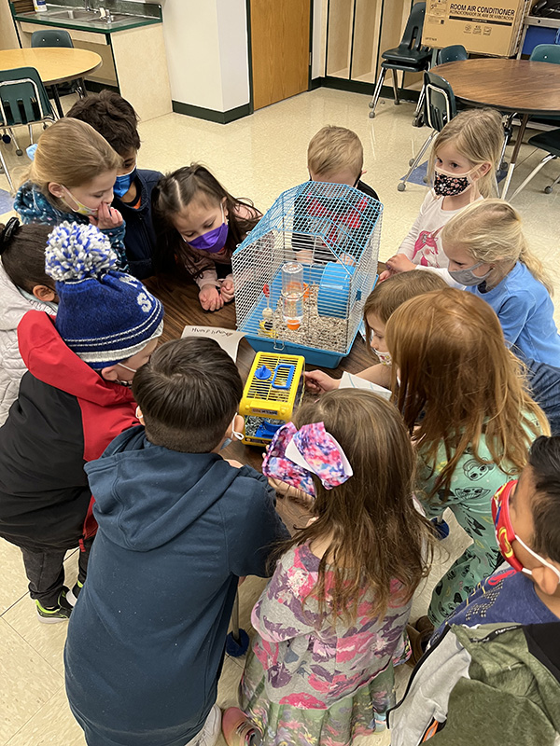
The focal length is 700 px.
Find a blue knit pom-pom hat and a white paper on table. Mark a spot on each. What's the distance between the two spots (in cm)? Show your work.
Blue knit pom-pom hat: at (99, 298), depth ≈ 125.5 cm
White paper on table: at (219, 337), depth ≈ 163.8 cm
Difference across the image ≈ 18.9 cm
Depth difference = 163.8 − 125.5 = 38.3 cm
Total distance = √(difference across the image² + depth difference²) = √(18.9² + 38.3²) = 42.7 cm
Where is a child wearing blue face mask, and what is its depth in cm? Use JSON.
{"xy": [128, 176], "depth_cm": 186.3}
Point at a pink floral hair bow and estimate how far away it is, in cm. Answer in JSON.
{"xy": [306, 458], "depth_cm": 105.1}
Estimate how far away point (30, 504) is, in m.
1.39
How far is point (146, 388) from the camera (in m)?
1.14
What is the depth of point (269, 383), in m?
1.39
